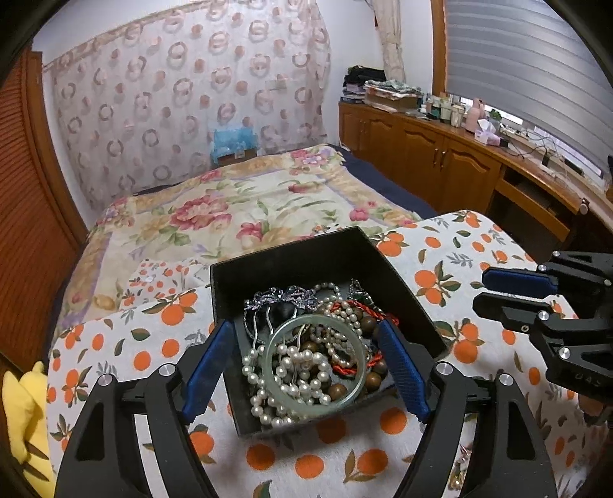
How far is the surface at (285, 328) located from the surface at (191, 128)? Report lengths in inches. 75.5 inches
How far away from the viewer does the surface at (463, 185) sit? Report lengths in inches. 41.7 inches
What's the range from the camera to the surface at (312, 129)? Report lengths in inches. 72.3 inches
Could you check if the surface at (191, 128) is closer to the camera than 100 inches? Yes
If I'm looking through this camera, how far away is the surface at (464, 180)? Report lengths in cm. 104.2 centimetres
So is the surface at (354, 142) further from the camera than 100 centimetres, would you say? Yes
